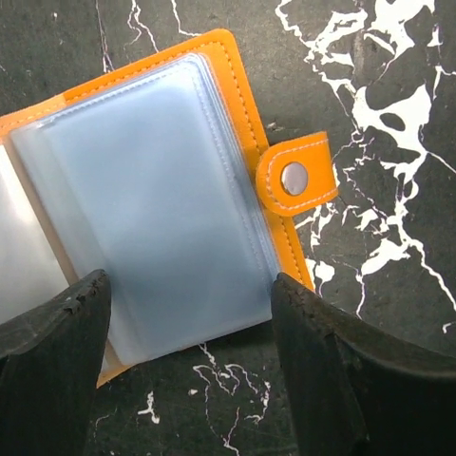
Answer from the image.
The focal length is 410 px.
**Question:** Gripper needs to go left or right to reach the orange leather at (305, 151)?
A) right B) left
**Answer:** A

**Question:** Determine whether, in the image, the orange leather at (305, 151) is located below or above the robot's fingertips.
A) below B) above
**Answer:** B

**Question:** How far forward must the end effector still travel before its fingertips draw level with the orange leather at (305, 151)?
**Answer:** 1.1 centimeters

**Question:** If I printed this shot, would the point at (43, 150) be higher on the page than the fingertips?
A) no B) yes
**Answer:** B

